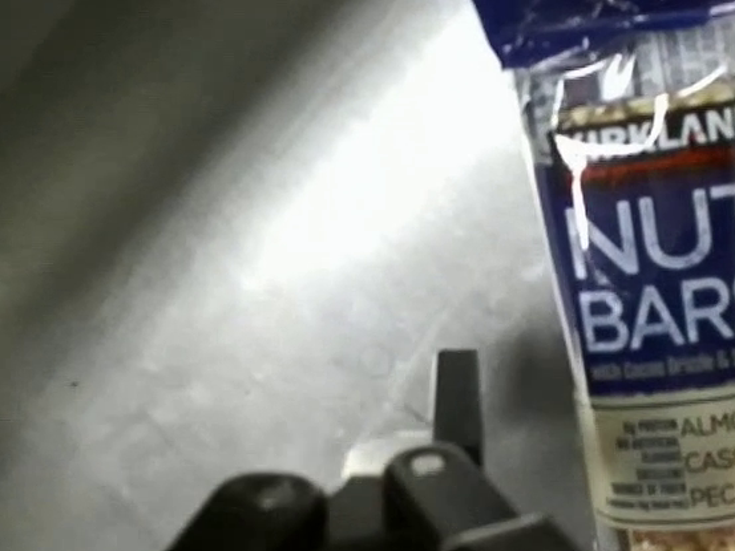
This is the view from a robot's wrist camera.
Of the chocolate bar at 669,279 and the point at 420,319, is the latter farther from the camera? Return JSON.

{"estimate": true}

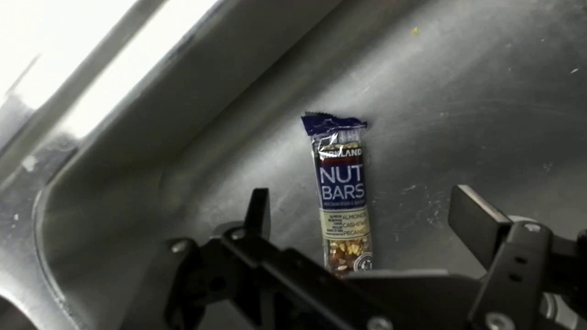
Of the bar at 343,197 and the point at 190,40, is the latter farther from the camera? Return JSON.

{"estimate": false}

